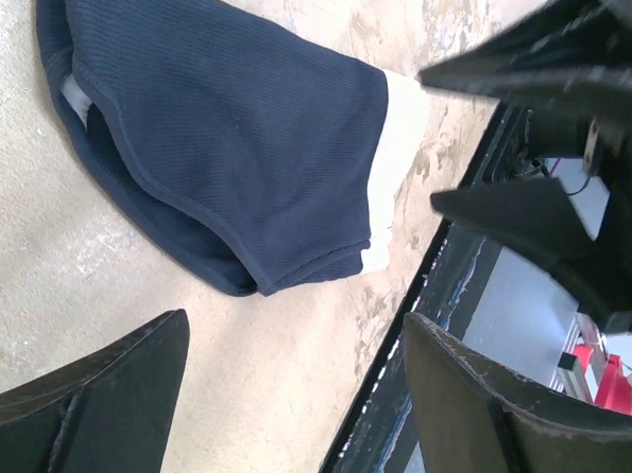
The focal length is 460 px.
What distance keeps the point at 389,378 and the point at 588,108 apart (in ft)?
0.966

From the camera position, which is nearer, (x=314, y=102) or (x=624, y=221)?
(x=624, y=221)

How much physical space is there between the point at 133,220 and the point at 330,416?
0.744ft

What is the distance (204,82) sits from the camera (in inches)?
8.84

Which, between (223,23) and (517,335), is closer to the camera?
(223,23)

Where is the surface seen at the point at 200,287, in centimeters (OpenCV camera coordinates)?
(-6.3, 2.8, 25.1)

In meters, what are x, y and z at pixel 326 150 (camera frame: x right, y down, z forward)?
(0.007, -0.054, 0.290)

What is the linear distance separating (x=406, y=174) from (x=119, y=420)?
0.321 meters

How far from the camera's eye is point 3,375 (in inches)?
7.38

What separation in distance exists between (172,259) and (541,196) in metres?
0.209

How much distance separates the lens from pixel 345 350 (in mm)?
357

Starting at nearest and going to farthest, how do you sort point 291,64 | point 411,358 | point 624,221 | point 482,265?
point 411,358
point 624,221
point 291,64
point 482,265

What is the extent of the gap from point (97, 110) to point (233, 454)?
21.7 cm

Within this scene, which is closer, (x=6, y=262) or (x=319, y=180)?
(x=6, y=262)

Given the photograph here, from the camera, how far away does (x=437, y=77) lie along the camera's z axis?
216 mm

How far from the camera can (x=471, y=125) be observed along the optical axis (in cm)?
45.0

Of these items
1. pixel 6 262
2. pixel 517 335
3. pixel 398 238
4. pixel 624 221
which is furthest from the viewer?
pixel 517 335

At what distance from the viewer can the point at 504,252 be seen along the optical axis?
539mm

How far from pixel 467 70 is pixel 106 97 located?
0.512ft

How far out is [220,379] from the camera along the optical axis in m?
0.271

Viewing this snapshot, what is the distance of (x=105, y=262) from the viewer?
21.1 cm

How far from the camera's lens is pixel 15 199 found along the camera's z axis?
181mm

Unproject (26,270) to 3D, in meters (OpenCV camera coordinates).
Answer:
(-0.120, 0.014, 0.188)
